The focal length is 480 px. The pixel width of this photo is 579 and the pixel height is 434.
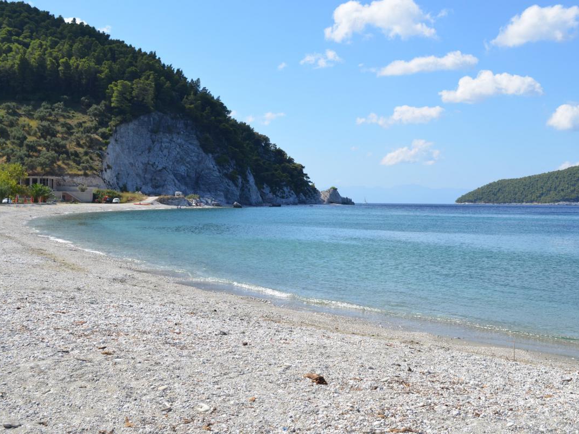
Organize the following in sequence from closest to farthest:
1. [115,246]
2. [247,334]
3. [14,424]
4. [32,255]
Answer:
[14,424] → [247,334] → [32,255] → [115,246]

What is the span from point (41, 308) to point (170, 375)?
18.0 feet

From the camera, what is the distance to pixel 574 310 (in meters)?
16.1

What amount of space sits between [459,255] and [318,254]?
9.93m

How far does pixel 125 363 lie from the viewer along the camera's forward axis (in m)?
7.57

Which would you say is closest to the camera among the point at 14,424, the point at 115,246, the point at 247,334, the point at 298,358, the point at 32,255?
the point at 14,424

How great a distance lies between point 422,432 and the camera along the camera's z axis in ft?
18.5

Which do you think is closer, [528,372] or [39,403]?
[39,403]

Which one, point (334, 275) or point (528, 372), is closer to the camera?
point (528, 372)

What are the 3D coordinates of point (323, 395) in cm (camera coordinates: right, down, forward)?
(48, 250, 667)

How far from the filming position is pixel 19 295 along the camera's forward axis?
12.3m

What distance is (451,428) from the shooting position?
5.79m

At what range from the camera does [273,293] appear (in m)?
17.9

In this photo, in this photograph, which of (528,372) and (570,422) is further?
(528,372)

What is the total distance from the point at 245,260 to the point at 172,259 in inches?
160

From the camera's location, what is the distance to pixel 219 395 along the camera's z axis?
654cm

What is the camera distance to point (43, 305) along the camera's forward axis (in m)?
11.4

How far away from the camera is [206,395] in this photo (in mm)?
6488

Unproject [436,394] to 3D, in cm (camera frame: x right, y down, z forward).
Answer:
(216, 262, 696)

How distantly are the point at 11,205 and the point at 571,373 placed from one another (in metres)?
73.0

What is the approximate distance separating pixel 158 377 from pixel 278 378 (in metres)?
1.77

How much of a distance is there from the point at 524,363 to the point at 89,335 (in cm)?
874

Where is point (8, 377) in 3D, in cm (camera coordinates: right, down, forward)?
(-386, 221, 665)
